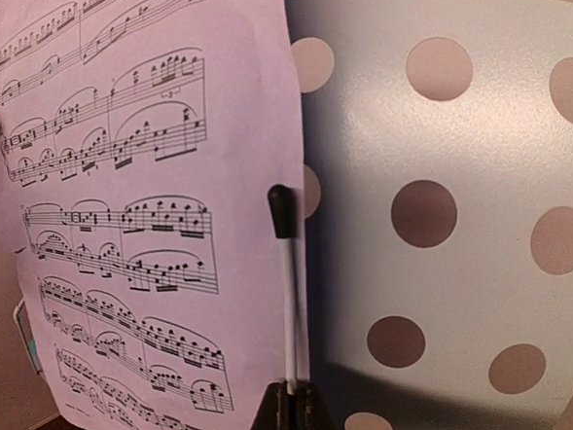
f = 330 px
What's the distance from my viewpoint to the spot at pixel (74,169)? (Unit: metres)
Answer:
0.13 metres
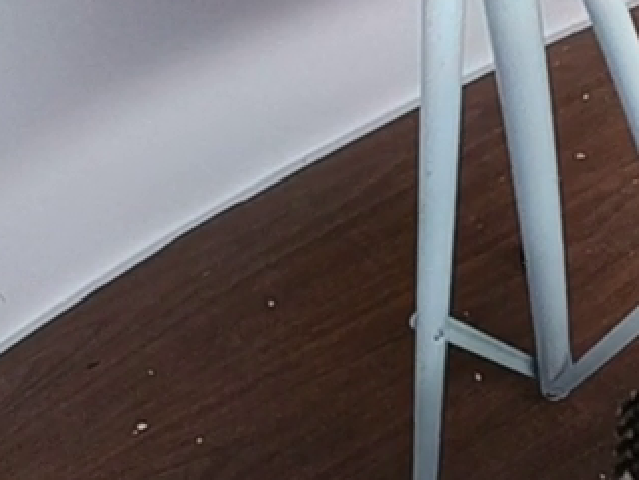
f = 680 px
What's the distance from my viewpoint to the spot at pixel (543,374)? (Unit: metres)
Answer:
0.37 metres
